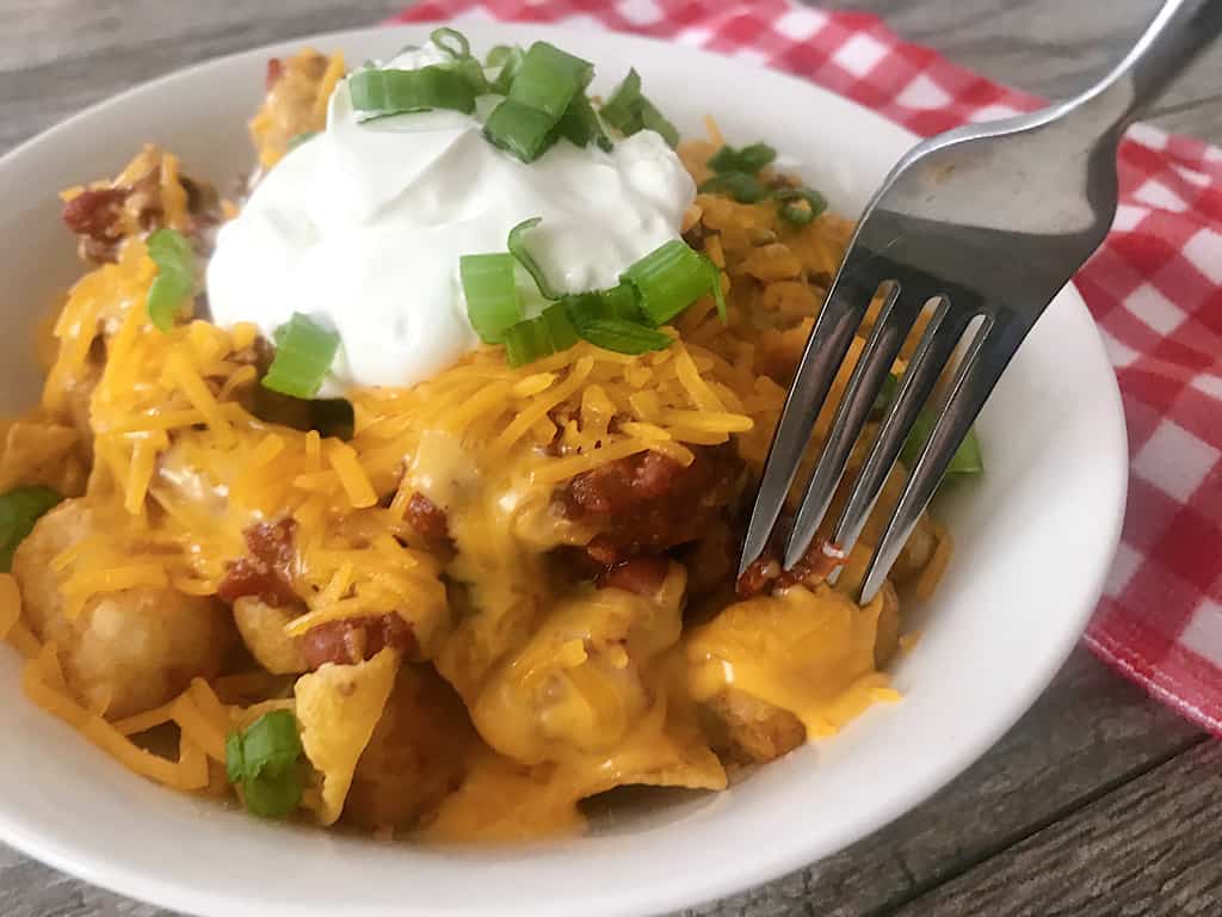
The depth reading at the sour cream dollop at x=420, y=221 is 10.0 inches.
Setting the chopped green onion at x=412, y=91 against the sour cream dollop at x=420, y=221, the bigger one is the sour cream dollop.
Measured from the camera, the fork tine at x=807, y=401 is 9.7 inches away.
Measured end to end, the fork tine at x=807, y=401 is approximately 2.0 inches.
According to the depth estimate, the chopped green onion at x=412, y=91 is 10.4 inches from the camera.
